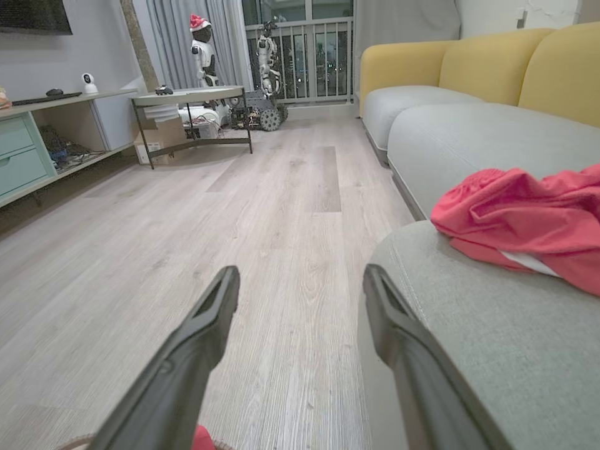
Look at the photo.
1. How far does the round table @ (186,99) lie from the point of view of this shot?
2085 millimeters
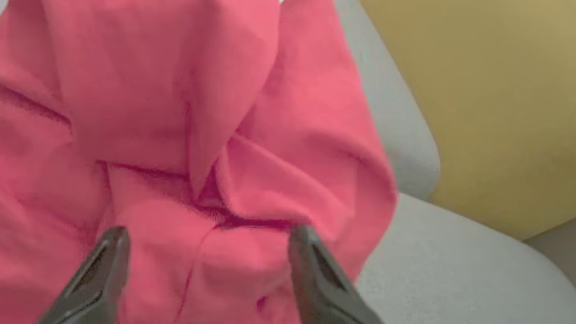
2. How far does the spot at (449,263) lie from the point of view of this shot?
536 millimeters
